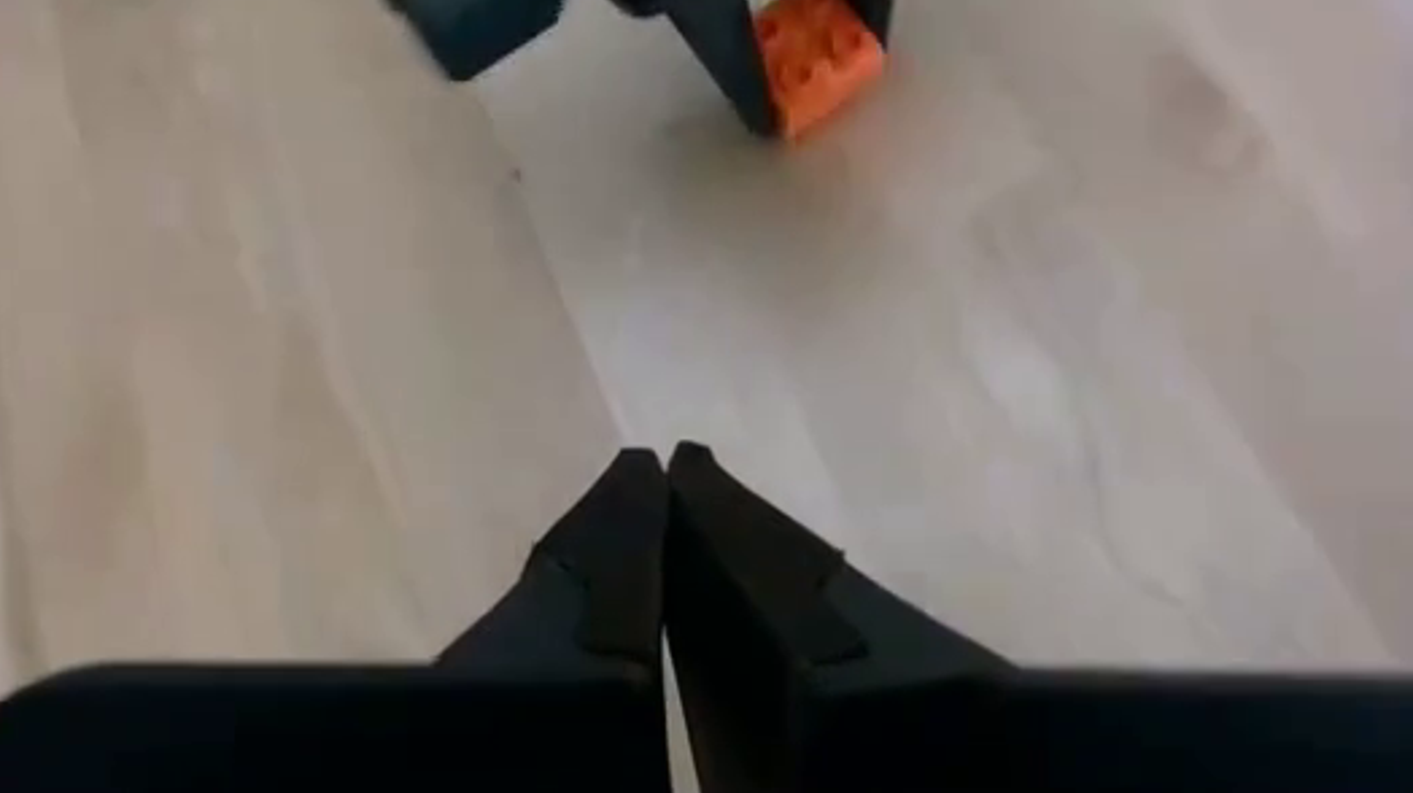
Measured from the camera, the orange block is 232 millimeters away.
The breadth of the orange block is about 29 millimeters.
